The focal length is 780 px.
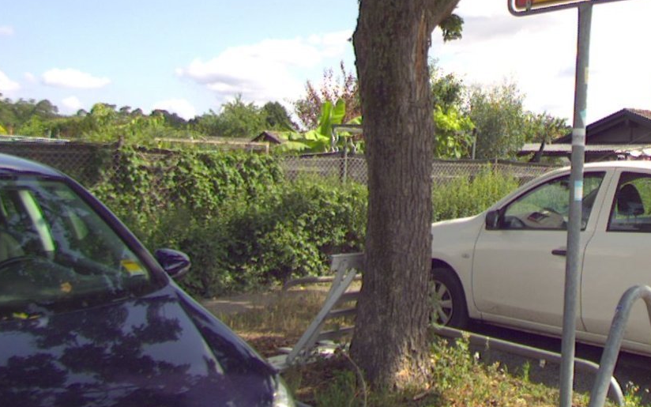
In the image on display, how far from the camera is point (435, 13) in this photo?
192 inches

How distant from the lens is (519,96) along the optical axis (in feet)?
67.7

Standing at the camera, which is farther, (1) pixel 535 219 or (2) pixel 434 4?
(1) pixel 535 219

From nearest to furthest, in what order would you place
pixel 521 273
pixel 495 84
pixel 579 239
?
pixel 579 239, pixel 521 273, pixel 495 84

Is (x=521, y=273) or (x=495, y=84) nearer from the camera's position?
(x=521, y=273)

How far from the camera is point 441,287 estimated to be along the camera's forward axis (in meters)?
6.67

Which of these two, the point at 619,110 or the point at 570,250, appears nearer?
the point at 570,250

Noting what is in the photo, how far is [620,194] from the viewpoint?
18.4 ft

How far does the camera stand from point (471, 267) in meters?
6.44

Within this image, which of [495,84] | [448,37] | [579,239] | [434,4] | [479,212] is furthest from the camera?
[495,84]

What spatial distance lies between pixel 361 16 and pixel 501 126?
16.0 m

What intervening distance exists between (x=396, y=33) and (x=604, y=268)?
2331 mm

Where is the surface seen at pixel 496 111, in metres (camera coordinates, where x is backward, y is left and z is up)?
(-20.06, -4.53, 2.31)

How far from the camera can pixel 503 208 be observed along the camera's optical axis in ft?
20.0

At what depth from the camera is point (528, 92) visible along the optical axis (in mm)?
20668

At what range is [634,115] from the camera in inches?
850

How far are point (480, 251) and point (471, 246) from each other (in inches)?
4.4

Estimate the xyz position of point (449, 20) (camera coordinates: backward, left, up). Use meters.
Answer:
(-5.04, -0.83, 1.16)

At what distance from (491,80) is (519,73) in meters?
0.86

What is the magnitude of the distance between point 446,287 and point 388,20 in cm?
282

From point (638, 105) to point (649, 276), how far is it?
18.5 metres

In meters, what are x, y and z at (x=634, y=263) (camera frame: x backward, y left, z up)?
(-5.28, -2.17, -0.40)

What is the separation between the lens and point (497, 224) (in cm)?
619
